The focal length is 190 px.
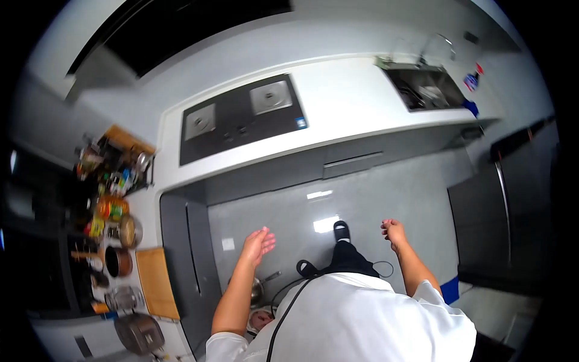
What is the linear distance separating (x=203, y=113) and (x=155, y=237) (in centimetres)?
80.3

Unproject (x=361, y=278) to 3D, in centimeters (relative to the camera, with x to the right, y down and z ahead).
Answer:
(22.0, 24.5, 43.4)

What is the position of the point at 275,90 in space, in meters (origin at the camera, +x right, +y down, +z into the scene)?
(-0.037, -0.560, 0.936)

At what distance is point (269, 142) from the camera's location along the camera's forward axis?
891mm

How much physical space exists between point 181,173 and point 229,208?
80.9 cm

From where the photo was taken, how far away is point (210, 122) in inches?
38.70

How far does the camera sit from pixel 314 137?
0.882 metres

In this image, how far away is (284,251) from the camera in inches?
59.56

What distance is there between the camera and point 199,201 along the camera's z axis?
1570 mm

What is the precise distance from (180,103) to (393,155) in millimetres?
1691

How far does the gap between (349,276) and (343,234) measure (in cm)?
99.6

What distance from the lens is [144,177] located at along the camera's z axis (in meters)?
0.986

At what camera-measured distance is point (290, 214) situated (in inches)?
60.11

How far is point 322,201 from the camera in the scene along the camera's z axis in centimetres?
151.0

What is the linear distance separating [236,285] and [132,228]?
0.863 m

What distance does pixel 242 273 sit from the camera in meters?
0.491

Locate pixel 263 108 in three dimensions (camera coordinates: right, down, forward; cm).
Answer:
(-9.8, -43.1, 92.0)

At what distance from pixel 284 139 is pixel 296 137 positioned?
5.7 cm
